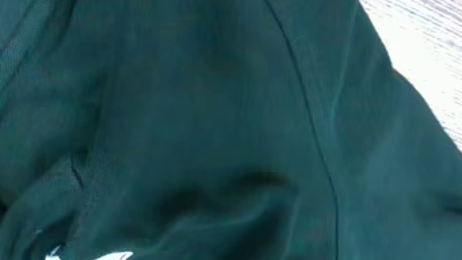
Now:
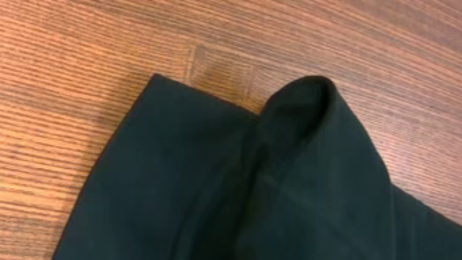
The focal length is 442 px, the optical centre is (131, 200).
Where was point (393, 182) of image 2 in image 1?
[434, 118]
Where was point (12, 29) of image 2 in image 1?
out of view
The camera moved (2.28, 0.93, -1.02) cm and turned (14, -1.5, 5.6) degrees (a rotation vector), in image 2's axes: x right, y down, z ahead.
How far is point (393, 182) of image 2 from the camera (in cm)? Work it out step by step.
Match in image 1: (434, 118)
Lens distortion: small
With the camera's turn undone = (434, 118) rotated by (-14, 1.5, -5.6) degrees = (440, 197)
Disparity in x = 440 - 393 = 47 px
Pixels from centre = 440 - 131 = 309 px
Depth = (focal length · move right - pixels from centre · move ahead) / disparity = (442 · 2.28 - 309 · (-1.02)) / 47 = (1007.76 - (-315.18)) / 47 = 1322.94 / 47 = 28.1 cm
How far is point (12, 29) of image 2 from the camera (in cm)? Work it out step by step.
Match in image 1: out of view, so can't triangulate
Depth by eye ≈ 19.1 cm
